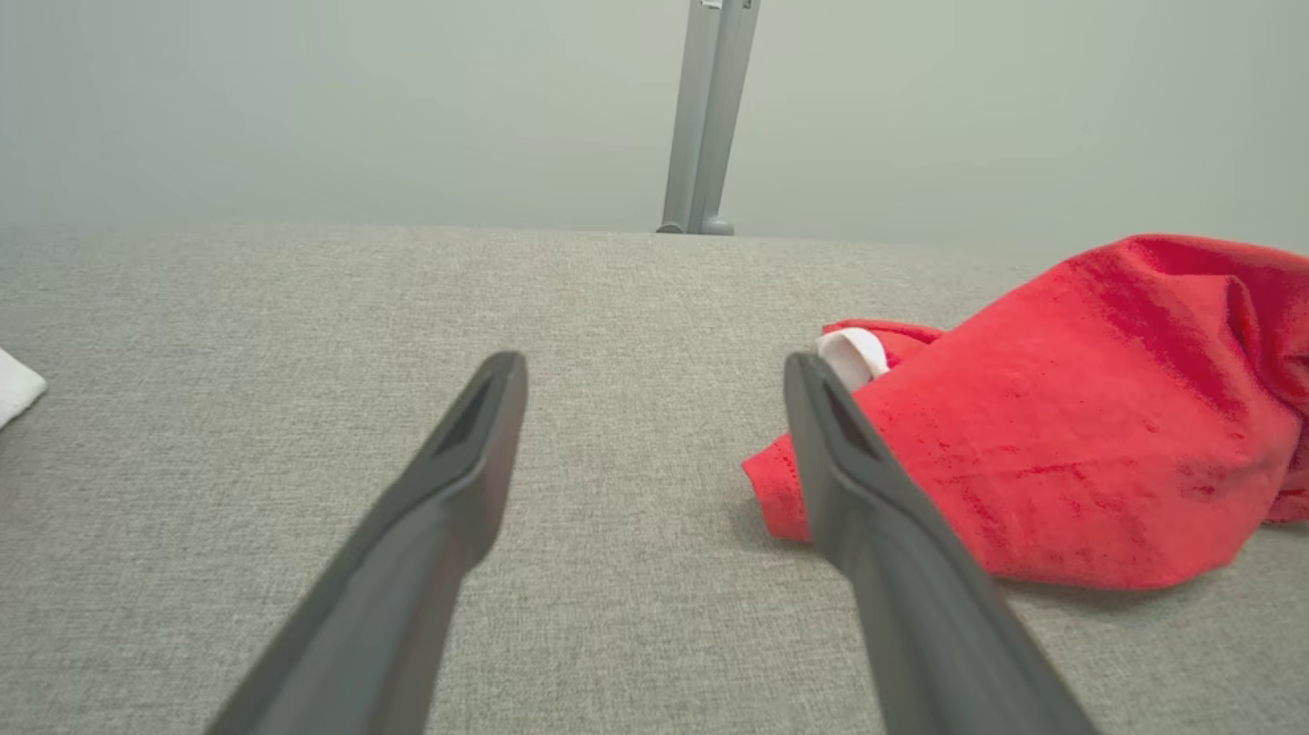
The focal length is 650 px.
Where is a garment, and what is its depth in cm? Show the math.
Pixel: (1108, 423)
Endpoints: (1124, 241), (1218, 565)
Size in pixels = sqrt((1218 - 1124)^2 + (565 - 241)^2) = 337 px
Real size ≈ 11.3 cm
Distance = focal length * real size / size in pixels = 650 * 11.3 / 337 = 21.8 cm
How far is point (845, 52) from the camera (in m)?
0.667
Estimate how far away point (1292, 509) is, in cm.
23.6
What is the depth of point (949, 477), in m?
0.202
